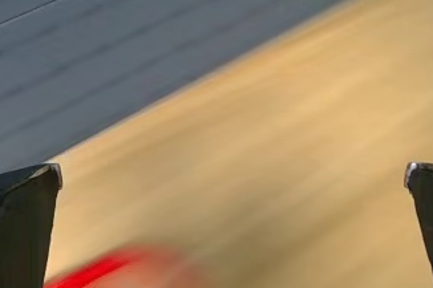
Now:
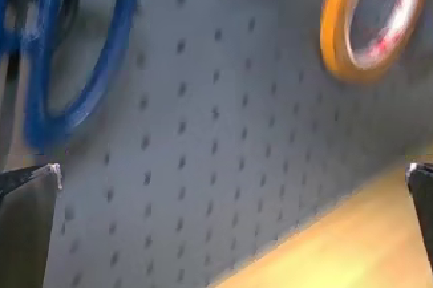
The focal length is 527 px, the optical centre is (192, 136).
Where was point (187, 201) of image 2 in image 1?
[55, 5]
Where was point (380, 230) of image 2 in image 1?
[361, 57]
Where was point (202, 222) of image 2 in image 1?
[91, 38]
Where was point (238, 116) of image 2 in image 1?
out of view
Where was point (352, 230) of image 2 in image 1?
[324, 57]
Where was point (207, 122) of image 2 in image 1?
out of view
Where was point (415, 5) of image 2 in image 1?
out of view
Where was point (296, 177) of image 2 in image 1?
out of view
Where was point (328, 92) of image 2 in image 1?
out of view
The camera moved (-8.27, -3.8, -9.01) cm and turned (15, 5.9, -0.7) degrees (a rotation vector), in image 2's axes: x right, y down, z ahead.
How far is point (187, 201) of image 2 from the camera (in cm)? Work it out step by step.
Match in image 1: (55, 5)
Lens distortion: small
Corrected for the turn = (55, 5) rotated by (-15, -5.9, 0.7) degrees = (1, 142)
Parallax in x = 1 − 187 = -186 px
Pixels from centre = 1 − 192 = -191 px
Depth = (focal length × move right − pixels from centre × move ahead) ÷ parallax = (527 × (-8.27) − (-191) × (-9.01)) ÷ (-186) = (-4358.29 − 1720.91) ÷ (-186) = -6079.2 ÷ (-186) = 32.7 cm
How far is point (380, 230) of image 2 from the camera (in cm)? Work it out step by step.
Match in image 1: (361, 57)
Lens distortion: small
Corrected for the turn = (361, 57) rotated by (-15, -5.9, 0.7) degrees = (302, 198)
Parallax in x = 302 − 380 = -78 px
Pixels from centre = 302 − 192 = 110 px
Depth = (focal length × move right − pixels from centre × move ahead) ÷ parallax = (527 × (-8.27) − 110 × (-9.01)) ÷ (-78) = (-4358.29 − (-991.1)) ÷ (-78) = -3367.19 ÷ (-78) = 43.2 cm
